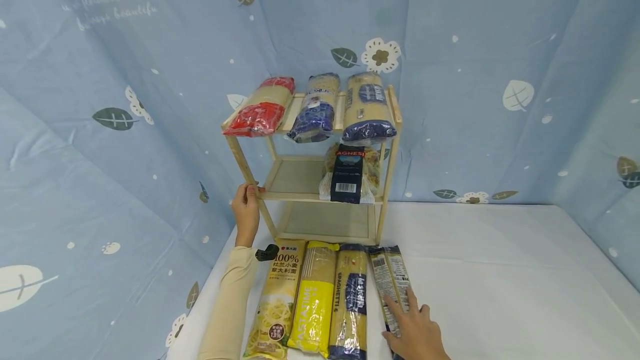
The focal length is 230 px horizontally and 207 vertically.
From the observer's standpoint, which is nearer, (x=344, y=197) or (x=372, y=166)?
(x=344, y=197)

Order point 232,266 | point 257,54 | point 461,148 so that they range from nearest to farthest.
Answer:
1. point 232,266
2. point 257,54
3. point 461,148

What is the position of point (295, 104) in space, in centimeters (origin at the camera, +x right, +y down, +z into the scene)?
(-5.6, -17.5, 48.5)

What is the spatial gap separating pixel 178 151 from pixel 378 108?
0.47 metres

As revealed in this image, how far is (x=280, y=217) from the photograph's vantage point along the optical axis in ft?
2.43

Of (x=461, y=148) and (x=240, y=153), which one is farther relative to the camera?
(x=461, y=148)

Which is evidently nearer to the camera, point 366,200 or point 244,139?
point 366,200

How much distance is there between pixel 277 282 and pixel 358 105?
49.0 cm

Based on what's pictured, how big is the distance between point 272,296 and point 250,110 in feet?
1.52

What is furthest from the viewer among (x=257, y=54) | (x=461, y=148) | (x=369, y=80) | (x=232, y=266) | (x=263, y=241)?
(x=263, y=241)

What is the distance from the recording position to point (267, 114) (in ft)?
1.18

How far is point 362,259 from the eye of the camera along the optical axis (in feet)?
1.95

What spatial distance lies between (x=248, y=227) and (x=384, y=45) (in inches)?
19.48

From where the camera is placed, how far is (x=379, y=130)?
318mm

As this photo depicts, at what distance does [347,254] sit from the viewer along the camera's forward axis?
0.60 meters

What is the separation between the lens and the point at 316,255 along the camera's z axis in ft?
2.00

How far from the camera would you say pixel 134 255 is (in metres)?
0.42

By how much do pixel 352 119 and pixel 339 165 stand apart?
168 mm

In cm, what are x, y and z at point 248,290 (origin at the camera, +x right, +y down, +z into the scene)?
(-13.7, 22.8, 43.0)

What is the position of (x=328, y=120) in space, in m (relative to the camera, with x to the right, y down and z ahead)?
(0.008, -0.097, 0.340)

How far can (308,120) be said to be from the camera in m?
0.33

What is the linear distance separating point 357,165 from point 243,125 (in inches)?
9.97

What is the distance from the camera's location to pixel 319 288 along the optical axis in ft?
1.80
